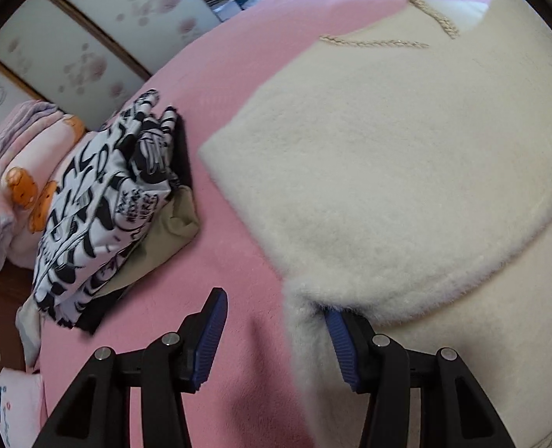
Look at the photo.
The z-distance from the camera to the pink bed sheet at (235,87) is eleven inches.
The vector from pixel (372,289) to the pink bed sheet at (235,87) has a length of twelve inches.
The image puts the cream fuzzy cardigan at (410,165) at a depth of five inches.
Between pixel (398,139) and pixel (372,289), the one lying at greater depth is pixel (398,139).
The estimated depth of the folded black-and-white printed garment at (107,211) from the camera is six inches.
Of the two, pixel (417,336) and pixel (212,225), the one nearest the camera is pixel (417,336).
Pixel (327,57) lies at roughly eight inches from the camera.
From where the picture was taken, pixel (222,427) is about four inches away.
